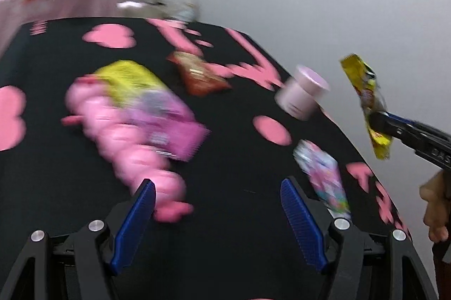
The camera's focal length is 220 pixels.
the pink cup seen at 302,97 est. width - 6.0 centimeters
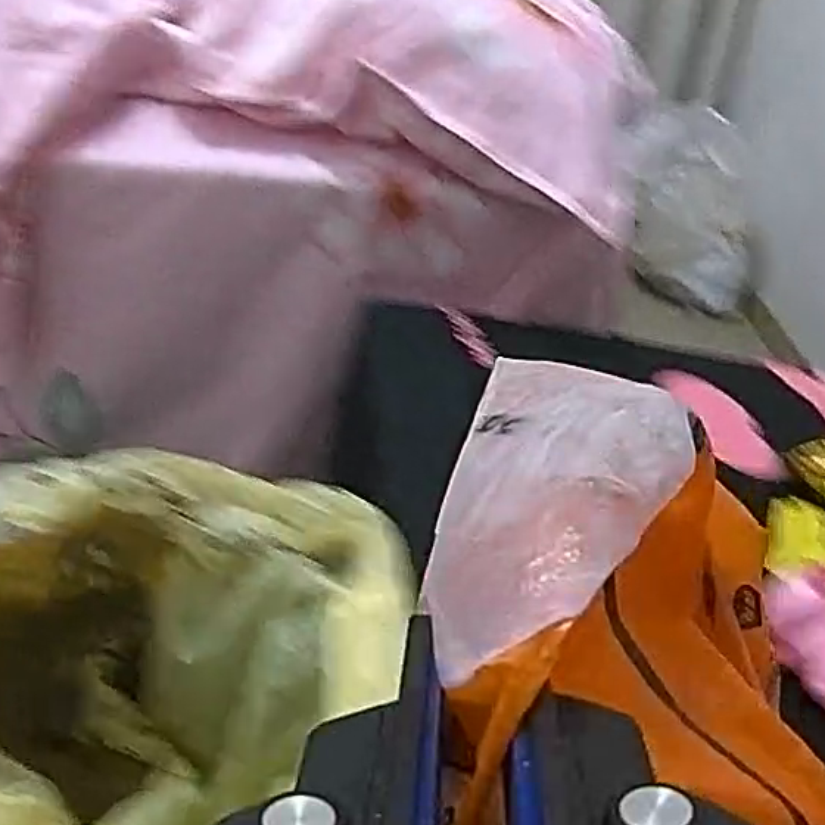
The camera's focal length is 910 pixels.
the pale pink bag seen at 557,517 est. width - 2.5 centimeters
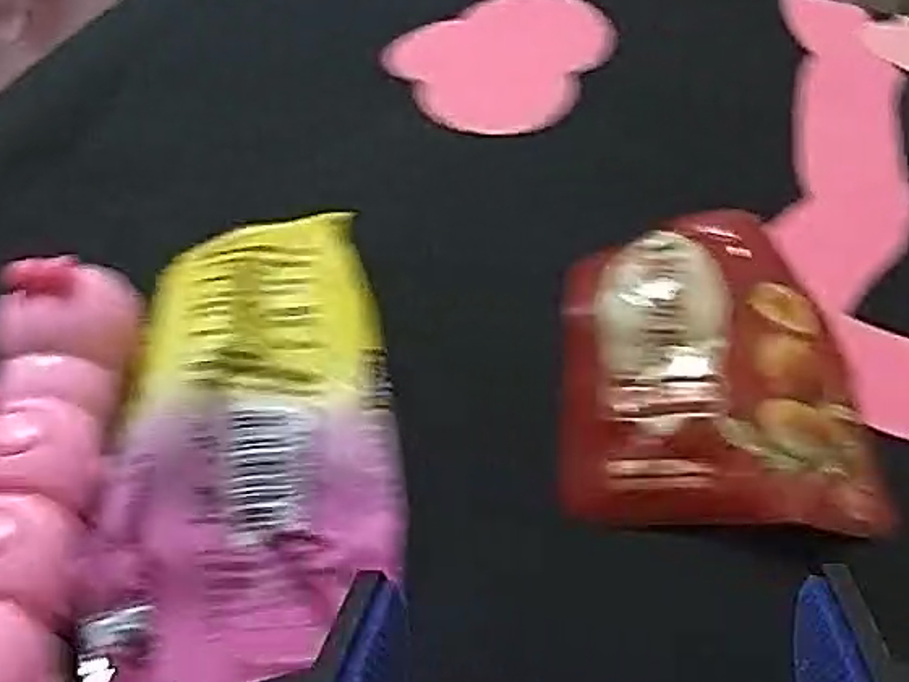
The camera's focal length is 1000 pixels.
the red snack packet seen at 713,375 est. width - 6.4 centimeters
